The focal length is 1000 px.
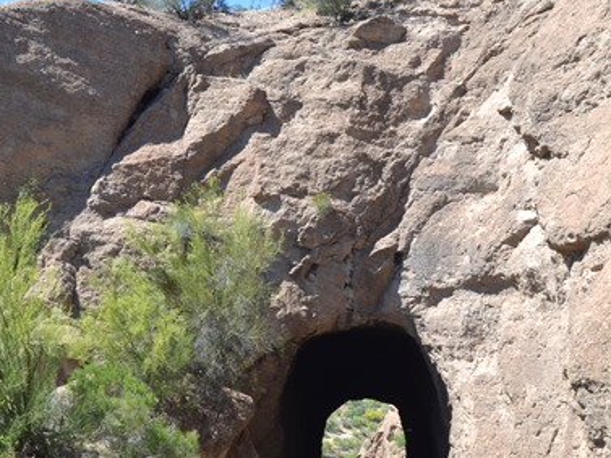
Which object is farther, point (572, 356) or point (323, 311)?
point (323, 311)

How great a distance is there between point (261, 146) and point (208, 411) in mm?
6317

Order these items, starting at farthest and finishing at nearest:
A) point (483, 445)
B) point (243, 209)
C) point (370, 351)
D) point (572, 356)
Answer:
point (370, 351) → point (243, 209) → point (483, 445) → point (572, 356)

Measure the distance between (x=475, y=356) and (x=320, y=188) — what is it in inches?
209

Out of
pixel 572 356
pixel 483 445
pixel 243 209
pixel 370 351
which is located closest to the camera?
pixel 572 356

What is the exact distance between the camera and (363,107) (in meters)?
22.6

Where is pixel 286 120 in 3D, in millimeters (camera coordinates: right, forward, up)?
(-432, 22902, 2462)

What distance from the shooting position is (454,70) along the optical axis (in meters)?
22.5

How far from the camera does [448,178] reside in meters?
21.0

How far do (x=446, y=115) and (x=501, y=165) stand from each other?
102 inches

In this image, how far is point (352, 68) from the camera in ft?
76.3

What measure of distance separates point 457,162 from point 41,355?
9.67 m

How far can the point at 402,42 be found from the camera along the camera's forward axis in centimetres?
2368

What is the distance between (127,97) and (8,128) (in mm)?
2796

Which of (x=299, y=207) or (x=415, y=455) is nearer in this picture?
(x=299, y=207)

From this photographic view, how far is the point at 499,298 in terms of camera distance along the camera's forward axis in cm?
1874

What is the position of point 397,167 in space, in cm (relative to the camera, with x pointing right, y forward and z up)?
(203, 2191, 135)

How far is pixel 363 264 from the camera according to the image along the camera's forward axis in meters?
21.2

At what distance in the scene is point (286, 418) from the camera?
79.7 ft

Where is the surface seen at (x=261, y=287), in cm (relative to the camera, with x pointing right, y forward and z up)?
(-88, 2037, -119)

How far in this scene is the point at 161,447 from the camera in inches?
651

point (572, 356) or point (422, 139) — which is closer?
point (572, 356)

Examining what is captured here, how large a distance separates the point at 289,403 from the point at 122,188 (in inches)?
265
